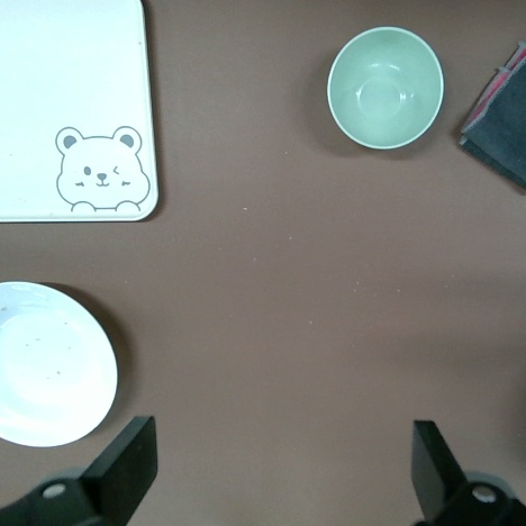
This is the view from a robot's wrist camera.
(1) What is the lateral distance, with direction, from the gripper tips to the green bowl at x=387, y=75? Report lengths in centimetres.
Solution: 9.3 centimetres right
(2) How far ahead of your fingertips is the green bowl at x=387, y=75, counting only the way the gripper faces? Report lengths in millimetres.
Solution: 349 millimetres
